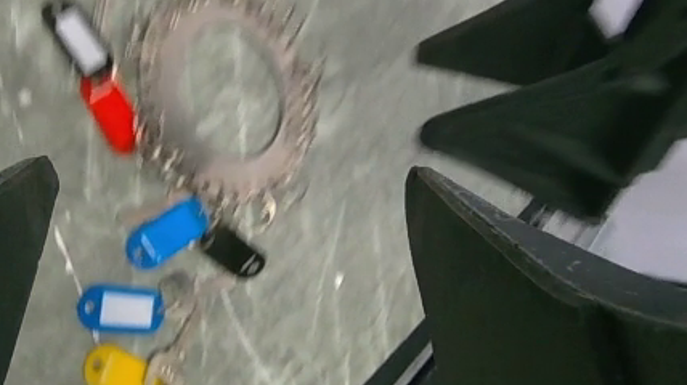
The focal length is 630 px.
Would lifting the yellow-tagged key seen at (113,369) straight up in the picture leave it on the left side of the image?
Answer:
yes
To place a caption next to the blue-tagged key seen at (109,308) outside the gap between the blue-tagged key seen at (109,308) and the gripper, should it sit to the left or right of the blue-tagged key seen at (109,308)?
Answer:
left
